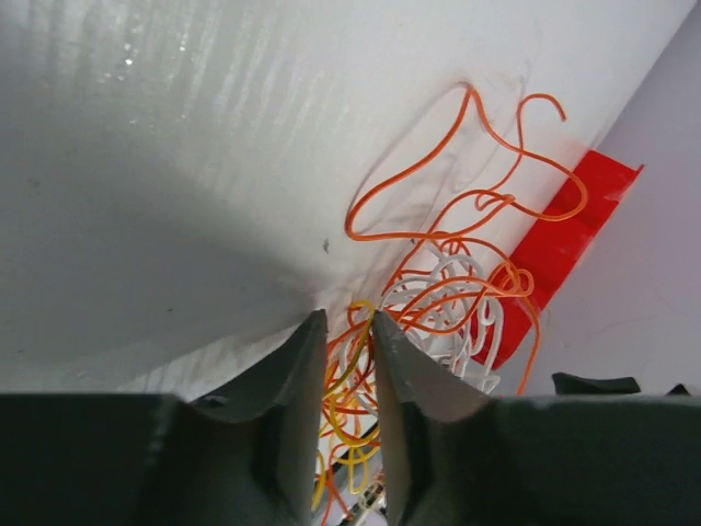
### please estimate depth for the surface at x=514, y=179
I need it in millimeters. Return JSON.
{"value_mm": 299}

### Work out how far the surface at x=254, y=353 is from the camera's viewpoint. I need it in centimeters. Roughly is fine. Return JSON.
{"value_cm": 13}

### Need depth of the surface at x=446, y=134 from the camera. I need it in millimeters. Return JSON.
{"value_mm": 149}

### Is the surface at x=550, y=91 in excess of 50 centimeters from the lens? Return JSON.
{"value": false}

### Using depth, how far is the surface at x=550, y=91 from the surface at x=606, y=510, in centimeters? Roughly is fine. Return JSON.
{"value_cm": 25}

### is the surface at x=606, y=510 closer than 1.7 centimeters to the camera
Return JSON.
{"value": false}

